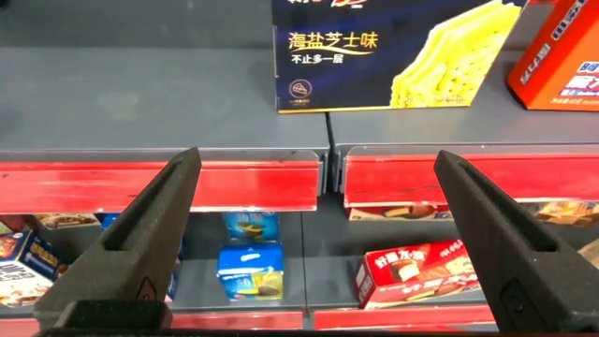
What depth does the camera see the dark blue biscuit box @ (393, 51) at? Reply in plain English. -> About 8in from the camera.
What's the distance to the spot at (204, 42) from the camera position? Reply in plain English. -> It's roughly 12in from the lens.
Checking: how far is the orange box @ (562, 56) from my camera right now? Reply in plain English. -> I'd estimate 9in.
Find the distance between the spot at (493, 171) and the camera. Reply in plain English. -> 9in or so.
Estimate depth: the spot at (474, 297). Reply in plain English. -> 21in or so.
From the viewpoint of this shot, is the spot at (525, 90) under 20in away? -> Yep
